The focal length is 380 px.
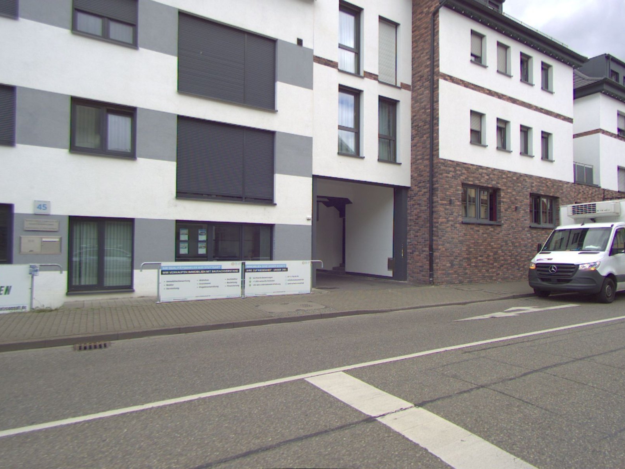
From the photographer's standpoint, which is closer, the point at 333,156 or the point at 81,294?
the point at 81,294

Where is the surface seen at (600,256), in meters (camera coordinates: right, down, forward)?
(8.11, 0.59, 10.93)

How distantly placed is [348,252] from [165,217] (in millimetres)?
9295

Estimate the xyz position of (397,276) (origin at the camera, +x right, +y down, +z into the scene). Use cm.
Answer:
(326, 154, 1482)

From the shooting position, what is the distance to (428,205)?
1373 cm

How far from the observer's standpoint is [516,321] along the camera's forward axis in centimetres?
811

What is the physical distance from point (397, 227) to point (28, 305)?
11709 millimetres

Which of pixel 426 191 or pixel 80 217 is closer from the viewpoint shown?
pixel 80 217

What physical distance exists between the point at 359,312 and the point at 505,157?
10.9m

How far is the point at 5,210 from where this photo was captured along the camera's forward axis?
8.51 m

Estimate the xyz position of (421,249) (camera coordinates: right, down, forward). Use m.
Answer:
(3.99, 0.54, 14.13)

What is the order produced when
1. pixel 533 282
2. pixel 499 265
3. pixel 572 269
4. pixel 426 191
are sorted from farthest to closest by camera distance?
1. pixel 499 265
2. pixel 426 191
3. pixel 533 282
4. pixel 572 269

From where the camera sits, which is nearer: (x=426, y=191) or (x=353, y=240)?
(x=426, y=191)

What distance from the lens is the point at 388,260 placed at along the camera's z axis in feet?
50.4

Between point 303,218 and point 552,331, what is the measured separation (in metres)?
7.30

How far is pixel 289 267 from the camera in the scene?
35.2 feet

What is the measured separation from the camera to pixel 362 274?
16.6 meters

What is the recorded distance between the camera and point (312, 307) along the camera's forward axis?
30.5 ft

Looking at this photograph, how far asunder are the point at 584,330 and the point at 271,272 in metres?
6.97

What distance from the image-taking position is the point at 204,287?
9.46 m

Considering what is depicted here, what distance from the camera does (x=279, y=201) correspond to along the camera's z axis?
1184 centimetres

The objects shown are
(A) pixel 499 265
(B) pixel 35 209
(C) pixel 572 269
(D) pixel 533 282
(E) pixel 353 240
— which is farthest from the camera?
(E) pixel 353 240

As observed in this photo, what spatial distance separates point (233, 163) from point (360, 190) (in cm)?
715
